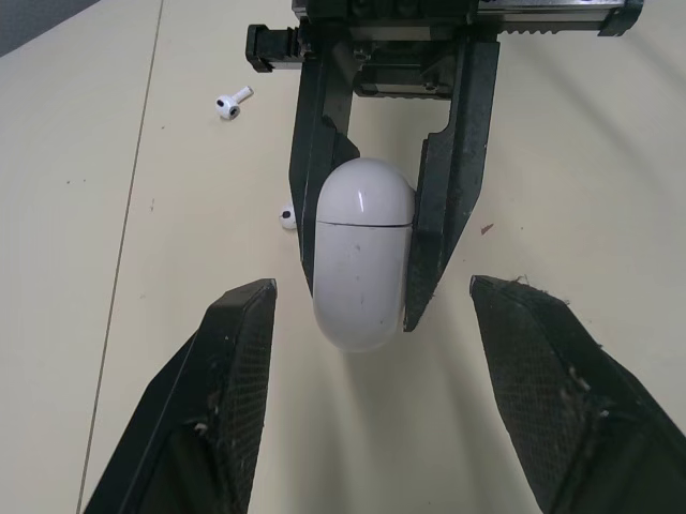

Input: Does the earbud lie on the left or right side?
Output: left
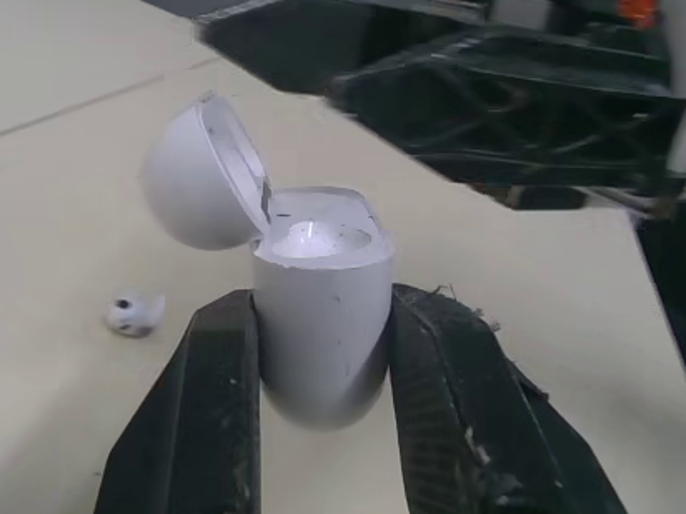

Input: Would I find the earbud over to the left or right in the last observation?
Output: left
